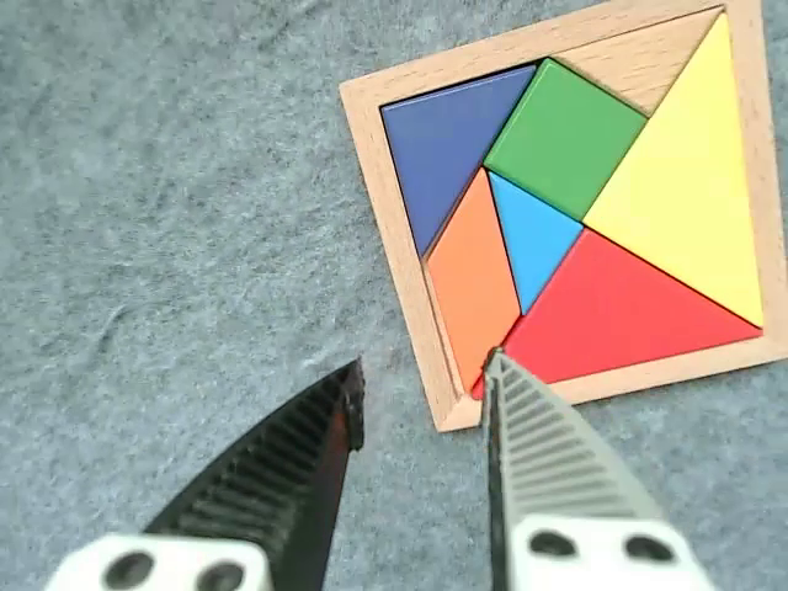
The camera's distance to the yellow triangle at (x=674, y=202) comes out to 7 in.
